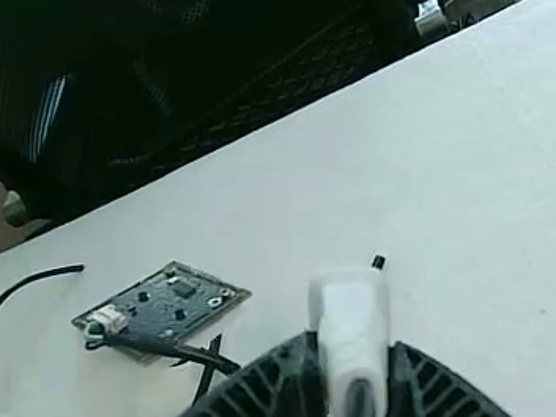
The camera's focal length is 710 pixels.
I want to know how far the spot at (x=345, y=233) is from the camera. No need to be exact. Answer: 37 centimeters
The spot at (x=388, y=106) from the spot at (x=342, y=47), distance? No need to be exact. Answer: 28 centimeters
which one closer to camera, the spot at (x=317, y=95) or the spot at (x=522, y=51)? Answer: The spot at (x=522, y=51)
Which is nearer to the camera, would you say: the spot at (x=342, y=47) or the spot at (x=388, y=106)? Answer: The spot at (x=388, y=106)
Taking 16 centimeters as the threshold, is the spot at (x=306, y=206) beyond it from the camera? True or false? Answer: True
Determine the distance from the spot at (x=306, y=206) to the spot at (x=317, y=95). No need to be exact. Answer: 32 centimeters
